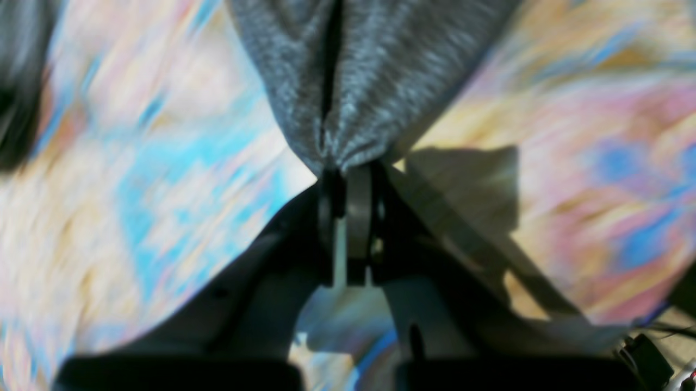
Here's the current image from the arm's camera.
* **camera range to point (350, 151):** 9.8 centimeters.
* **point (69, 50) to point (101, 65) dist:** 1.7 centimeters.
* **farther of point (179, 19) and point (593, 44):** Point (179, 19).
